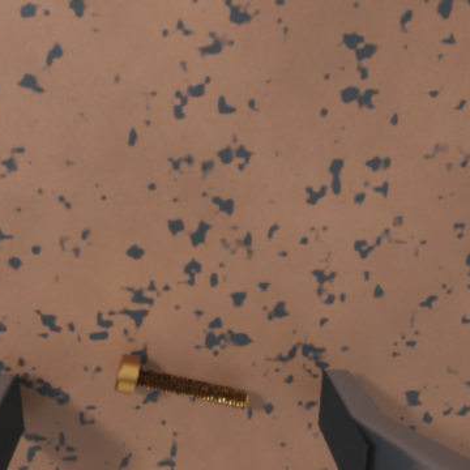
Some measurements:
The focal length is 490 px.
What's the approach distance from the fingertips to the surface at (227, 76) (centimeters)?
approximately 0.8 cm
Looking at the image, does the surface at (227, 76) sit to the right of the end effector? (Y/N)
Y
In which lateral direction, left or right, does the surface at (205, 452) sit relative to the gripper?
right
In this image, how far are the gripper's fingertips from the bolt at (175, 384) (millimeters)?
approximately 6 mm
